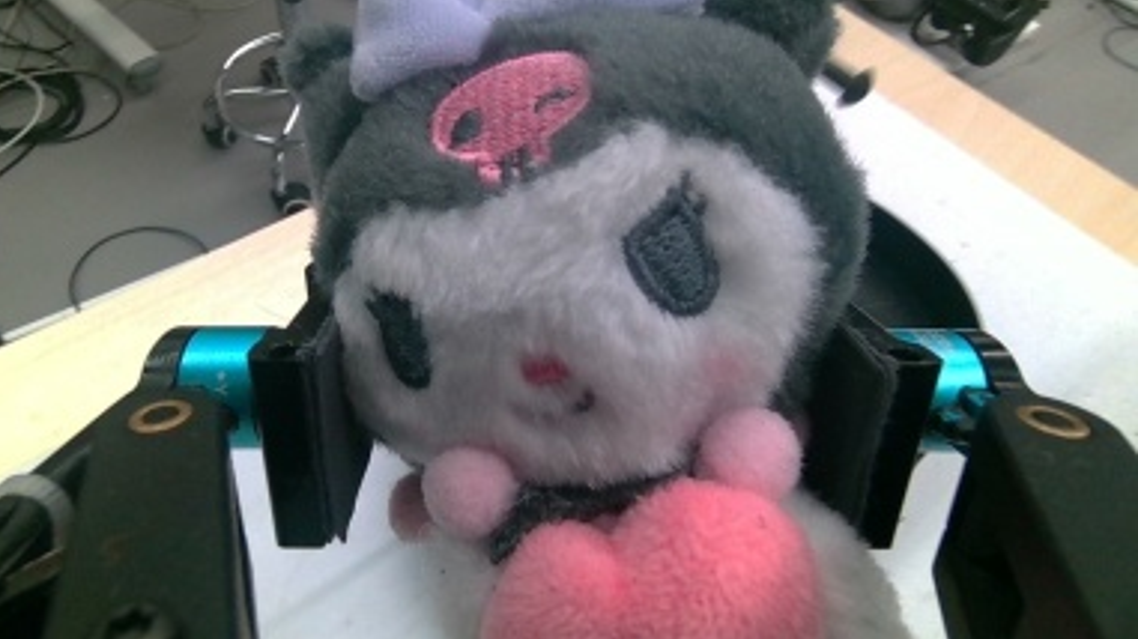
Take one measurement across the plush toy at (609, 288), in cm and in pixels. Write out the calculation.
Real size ≈ 6.4 cm
Endpoints: (335, 315), (859, 265)
Apparent size = √((859 − 335)² + (315 − 265)²) = 526 px
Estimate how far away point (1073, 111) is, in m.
1.573
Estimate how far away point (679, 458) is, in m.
0.075
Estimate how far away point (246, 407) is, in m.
0.081
